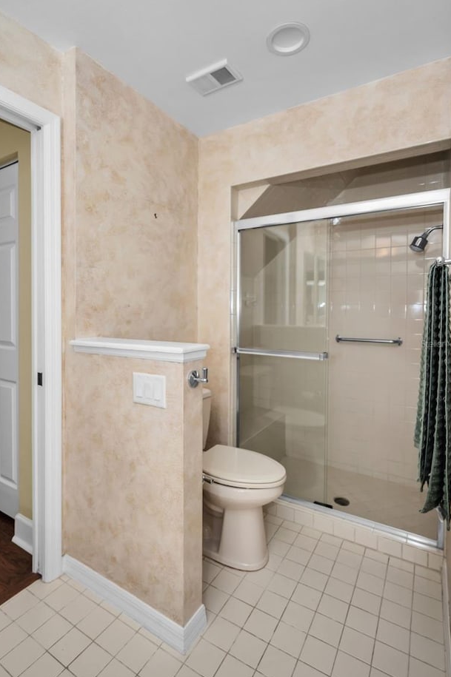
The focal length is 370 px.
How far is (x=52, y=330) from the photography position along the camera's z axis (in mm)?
1629

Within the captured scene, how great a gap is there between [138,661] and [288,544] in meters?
0.94

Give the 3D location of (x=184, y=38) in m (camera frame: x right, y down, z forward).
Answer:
(-0.18, -1.28, 1.58)

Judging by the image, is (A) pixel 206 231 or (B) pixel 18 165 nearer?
(B) pixel 18 165

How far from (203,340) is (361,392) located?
120 centimetres

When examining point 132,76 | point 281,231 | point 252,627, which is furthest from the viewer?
point 281,231

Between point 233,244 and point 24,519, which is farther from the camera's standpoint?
point 233,244

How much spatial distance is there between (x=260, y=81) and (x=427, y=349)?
152 cm

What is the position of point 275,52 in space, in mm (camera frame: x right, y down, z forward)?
(222, -1276, 1655)

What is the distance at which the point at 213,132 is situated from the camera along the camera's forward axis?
233 centimetres

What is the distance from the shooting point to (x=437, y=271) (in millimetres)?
1359

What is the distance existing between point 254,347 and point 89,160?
136cm

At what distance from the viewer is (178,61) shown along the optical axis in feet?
5.63

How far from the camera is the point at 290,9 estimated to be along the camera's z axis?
4.67ft

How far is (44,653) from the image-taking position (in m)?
1.31

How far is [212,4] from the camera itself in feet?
4.60

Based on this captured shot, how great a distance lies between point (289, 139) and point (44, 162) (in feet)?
4.23

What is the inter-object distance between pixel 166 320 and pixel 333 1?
160 centimetres

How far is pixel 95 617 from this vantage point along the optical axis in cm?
147

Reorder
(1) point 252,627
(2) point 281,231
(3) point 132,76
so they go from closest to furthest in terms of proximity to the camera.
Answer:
(1) point 252,627, (3) point 132,76, (2) point 281,231

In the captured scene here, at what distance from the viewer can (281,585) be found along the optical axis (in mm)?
1669

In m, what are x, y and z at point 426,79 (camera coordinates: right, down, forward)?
(0.93, -1.21, 1.72)
